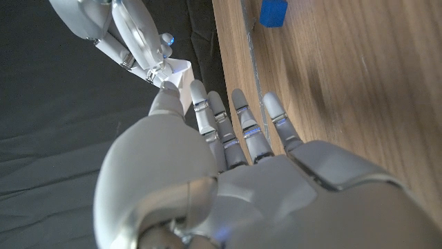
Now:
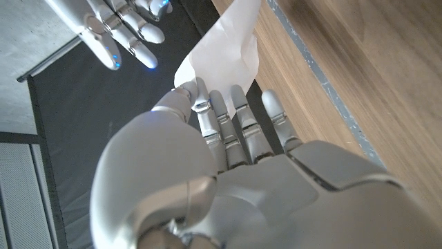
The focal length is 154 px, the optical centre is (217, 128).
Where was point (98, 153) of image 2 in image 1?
[41, 100]
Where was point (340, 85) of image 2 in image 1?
[272, 131]
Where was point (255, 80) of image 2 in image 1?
[226, 91]
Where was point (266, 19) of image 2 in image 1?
[244, 51]
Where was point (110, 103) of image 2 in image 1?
[72, 51]
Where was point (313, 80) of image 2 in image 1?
[259, 117]
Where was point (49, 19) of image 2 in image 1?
out of view
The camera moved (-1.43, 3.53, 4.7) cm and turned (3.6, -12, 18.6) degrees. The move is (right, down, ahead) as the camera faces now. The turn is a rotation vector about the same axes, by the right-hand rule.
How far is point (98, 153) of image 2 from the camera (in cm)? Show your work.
Match in image 1: (41, 100)
Lens distortion: small
With the camera's turn undone = (41, 100) rotated by (-3.6, 12, -18.6) degrees = (103, 156)
Shift in x = 103 - 98 = 5 px, too small to triangulate
Estimated depth ~ 57.8 cm
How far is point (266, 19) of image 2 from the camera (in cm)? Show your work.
Match in image 1: (244, 51)
Lens distortion: small, but non-square pixels can throw off triangulation
Estimated depth ~ 31.0 cm
